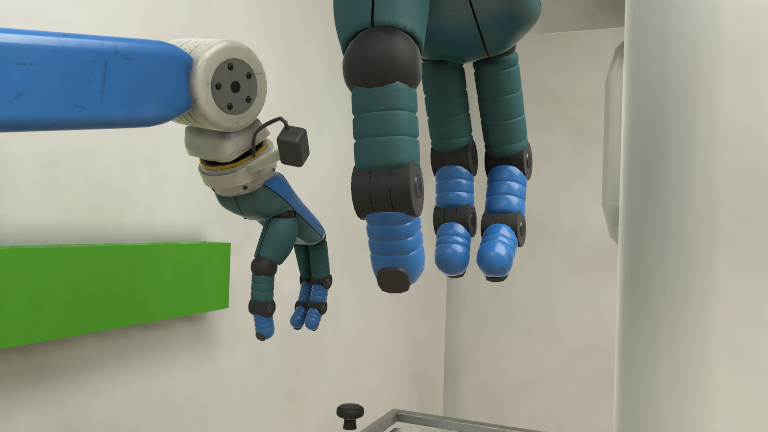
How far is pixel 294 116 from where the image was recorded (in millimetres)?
1606

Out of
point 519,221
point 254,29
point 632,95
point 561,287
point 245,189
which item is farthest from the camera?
point 561,287

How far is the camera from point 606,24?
52.8cm

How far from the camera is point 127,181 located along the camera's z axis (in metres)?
1.099

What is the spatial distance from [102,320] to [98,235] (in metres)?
0.151

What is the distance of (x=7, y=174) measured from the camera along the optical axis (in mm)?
894

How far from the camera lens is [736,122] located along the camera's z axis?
0.251 metres

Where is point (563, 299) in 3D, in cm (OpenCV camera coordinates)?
(78.9, 36.7, 279.9)

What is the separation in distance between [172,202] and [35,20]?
39.4 cm

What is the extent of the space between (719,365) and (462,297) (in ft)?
9.028

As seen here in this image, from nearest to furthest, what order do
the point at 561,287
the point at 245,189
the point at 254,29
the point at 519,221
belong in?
1. the point at 519,221
2. the point at 245,189
3. the point at 254,29
4. the point at 561,287

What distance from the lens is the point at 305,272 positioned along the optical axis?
0.627m

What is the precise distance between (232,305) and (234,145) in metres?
0.952

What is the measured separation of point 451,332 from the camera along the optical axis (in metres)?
2.991

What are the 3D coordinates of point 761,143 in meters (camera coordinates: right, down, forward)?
(0.147, -0.028, 0.248)

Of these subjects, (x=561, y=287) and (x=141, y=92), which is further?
(x=561, y=287)

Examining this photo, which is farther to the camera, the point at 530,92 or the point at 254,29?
the point at 530,92

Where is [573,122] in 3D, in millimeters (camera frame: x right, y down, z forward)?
(833, -411, 2800)

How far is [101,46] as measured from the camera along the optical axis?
1.322ft

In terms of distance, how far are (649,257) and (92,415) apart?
1019 millimetres

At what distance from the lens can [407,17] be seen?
0.176m

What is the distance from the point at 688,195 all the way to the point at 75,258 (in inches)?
34.68

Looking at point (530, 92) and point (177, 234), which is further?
point (530, 92)
